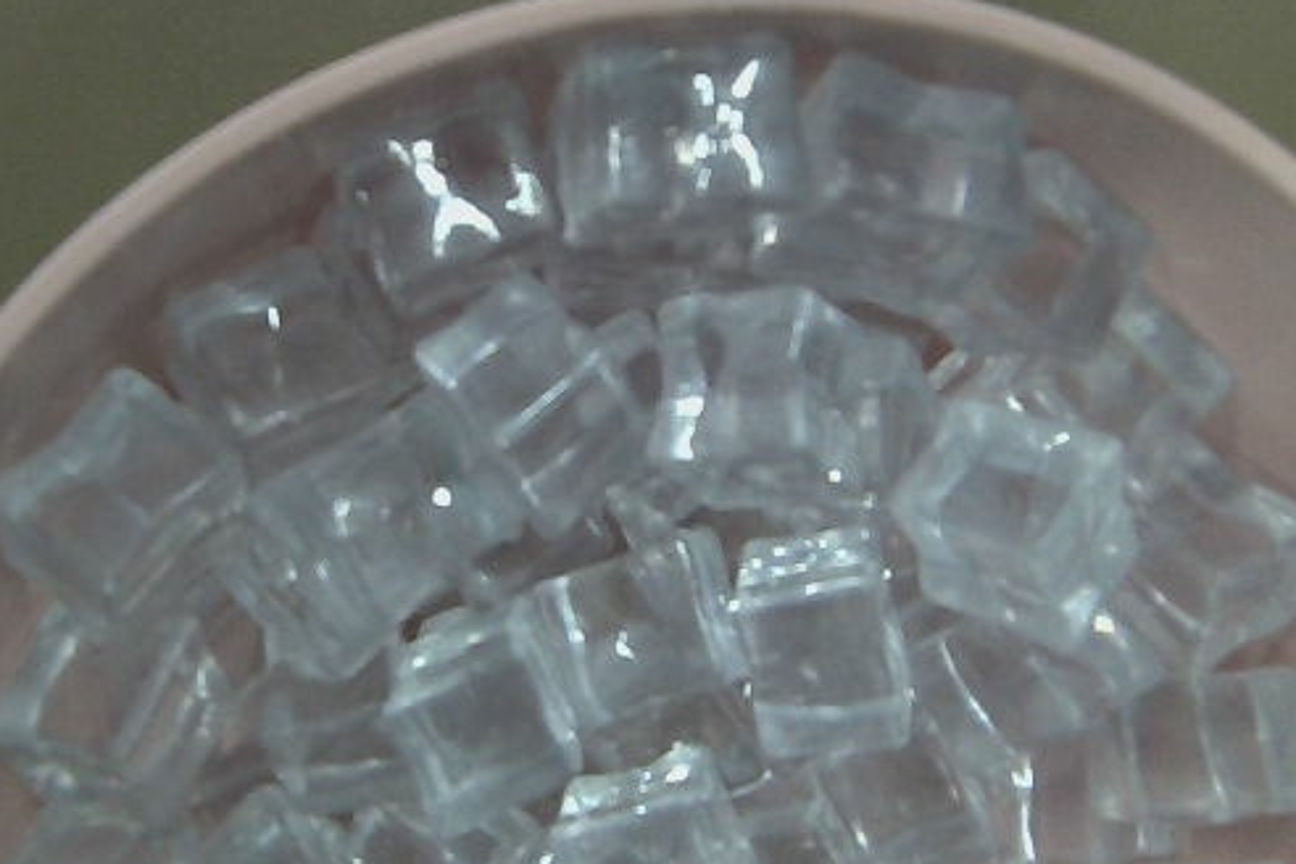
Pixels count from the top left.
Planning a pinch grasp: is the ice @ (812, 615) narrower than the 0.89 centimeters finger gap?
no
